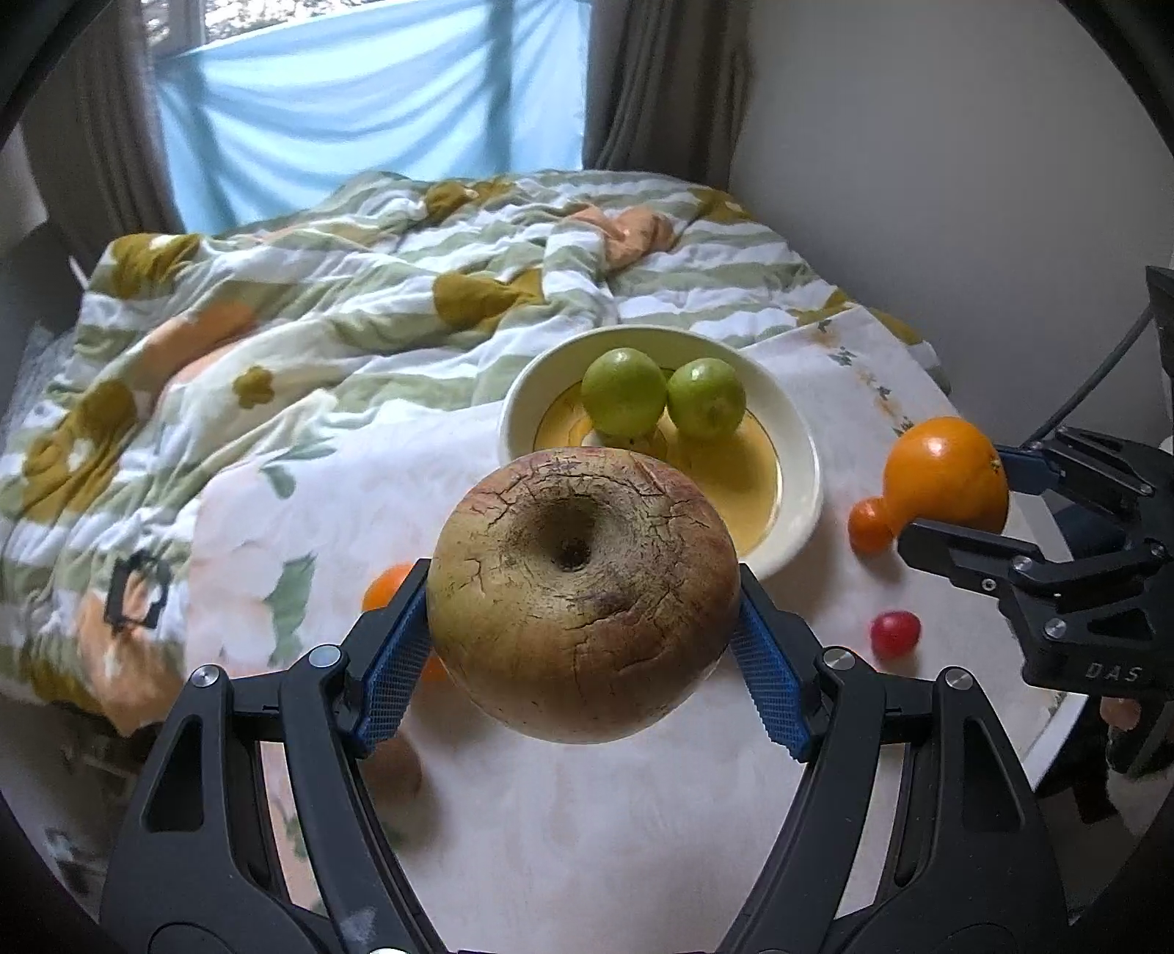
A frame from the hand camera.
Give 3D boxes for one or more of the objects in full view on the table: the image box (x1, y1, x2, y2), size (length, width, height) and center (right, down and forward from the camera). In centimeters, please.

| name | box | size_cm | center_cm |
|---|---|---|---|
| red radish | [869, 611, 922, 659] | [3.4, 2.6, 2.3] | [18.3, 10.0, 21.5] |

